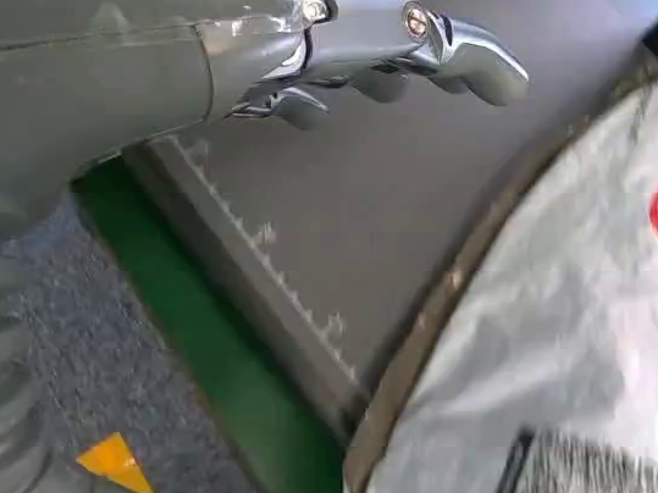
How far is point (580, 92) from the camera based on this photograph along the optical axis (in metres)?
0.287

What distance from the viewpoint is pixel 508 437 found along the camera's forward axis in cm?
15.4

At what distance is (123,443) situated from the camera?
2.713 ft

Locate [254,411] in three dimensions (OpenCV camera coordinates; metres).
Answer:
(-0.030, 0.068, 0.224)

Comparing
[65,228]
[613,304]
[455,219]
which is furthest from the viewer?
[65,228]

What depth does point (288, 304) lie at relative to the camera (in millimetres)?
213

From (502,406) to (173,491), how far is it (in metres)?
0.770

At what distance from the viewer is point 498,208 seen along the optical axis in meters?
0.233

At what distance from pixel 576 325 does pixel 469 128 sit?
0.424ft

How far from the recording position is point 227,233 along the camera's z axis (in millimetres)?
220

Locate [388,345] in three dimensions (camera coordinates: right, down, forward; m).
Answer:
(0.025, 0.040, 0.211)

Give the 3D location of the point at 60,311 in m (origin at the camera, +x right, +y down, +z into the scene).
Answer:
(-0.422, 0.103, 0.892)

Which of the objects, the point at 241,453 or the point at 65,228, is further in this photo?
the point at 65,228

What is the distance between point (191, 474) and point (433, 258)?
72.3cm

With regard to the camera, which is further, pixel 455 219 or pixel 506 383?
pixel 455 219

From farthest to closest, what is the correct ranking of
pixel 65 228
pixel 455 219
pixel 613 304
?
pixel 65 228 → pixel 455 219 → pixel 613 304

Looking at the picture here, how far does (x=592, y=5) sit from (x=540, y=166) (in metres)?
0.155

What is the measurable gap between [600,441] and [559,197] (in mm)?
108

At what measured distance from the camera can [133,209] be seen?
24.8cm

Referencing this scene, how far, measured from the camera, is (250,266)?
0.217 meters

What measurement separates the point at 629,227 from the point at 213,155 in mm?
172

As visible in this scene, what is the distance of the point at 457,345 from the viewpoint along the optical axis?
0.614 ft

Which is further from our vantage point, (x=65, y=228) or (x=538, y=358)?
(x=65, y=228)
